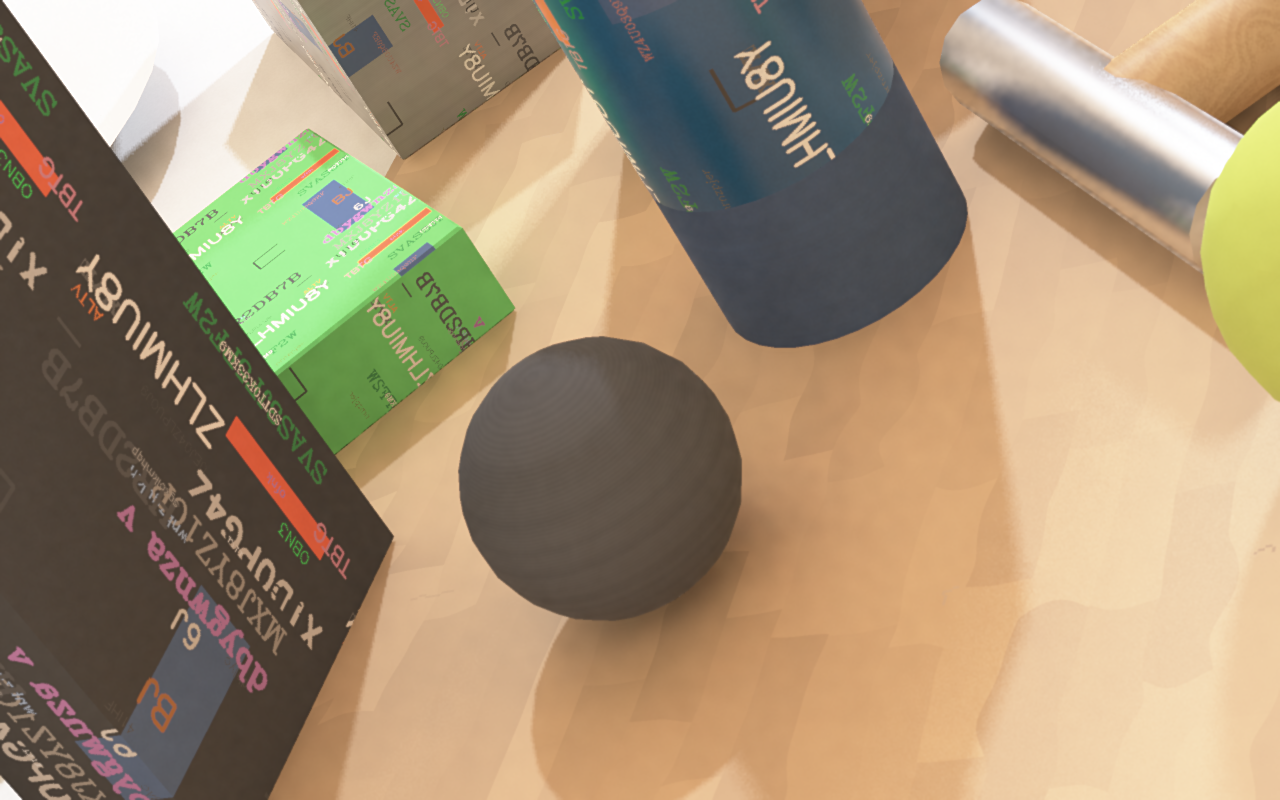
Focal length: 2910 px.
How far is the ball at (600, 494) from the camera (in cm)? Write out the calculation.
Actual size ≈ 5.6 cm
Edge pixels: (600, 336), (600, 620)
Apparent size = 620 - 336 = 284 px
Depth = focal length × actual size / apparent size = 2910 × 5.6 / 284 = 57.4 cm
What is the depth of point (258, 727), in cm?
60.5
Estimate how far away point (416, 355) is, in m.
0.696
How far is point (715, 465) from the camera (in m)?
0.565
